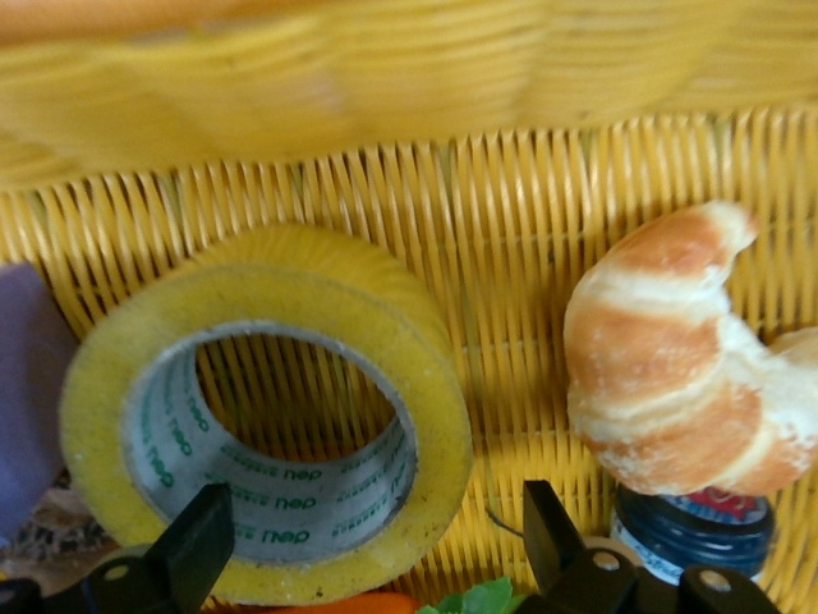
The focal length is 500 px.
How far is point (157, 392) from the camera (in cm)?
14.6
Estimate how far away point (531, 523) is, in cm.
13.9
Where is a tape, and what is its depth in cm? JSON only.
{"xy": [261, 411], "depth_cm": 18.7}
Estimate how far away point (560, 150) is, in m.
0.15
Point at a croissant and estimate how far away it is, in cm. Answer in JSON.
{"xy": [678, 370], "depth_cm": 13.5}
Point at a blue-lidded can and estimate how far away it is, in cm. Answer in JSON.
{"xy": [697, 525], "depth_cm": 16.0}
